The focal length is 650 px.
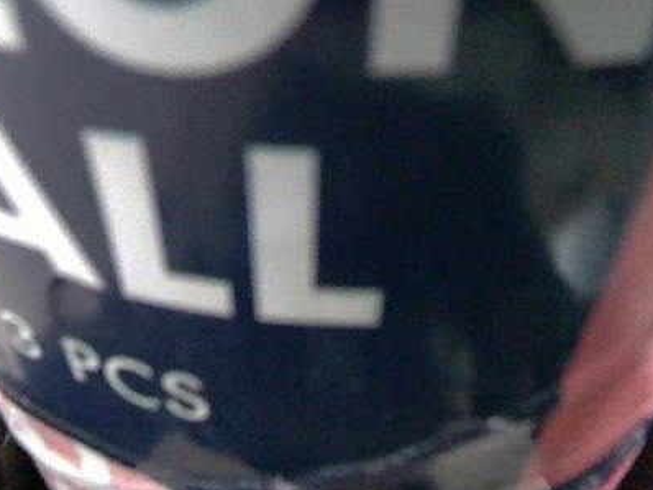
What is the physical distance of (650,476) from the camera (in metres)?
0.067

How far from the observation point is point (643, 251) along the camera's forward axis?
4.5 centimetres

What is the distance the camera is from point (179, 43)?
3.6cm

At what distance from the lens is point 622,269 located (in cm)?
4.6

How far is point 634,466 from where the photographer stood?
70 millimetres

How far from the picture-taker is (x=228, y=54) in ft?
0.118
